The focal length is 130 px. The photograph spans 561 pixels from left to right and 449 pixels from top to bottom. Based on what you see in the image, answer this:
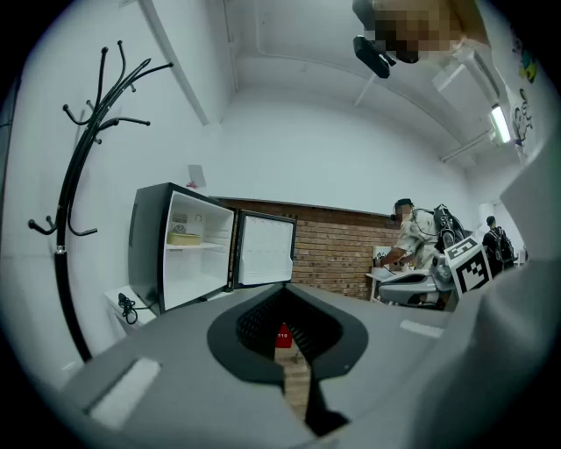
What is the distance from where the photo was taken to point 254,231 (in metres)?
0.753

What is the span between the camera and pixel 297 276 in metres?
1.285

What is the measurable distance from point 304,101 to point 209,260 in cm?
206.9

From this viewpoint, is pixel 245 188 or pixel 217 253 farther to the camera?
pixel 245 188

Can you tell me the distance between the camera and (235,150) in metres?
1.238

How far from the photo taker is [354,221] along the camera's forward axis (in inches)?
54.20

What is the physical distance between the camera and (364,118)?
1378 mm

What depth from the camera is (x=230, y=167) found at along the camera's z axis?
4.001 ft

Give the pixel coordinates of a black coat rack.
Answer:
[88, 132]

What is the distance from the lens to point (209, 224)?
0.733 meters

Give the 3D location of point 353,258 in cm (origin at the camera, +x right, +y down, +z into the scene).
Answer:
(78.9, 39.4, 133.3)

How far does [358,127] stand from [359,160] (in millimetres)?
543

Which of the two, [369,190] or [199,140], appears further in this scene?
[369,190]

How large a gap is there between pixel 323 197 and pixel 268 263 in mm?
819

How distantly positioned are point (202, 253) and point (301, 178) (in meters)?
1.059

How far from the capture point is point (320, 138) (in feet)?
4.266

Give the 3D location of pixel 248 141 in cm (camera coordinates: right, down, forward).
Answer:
(-36.1, -86.8, 125.8)

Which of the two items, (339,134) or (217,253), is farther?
(339,134)
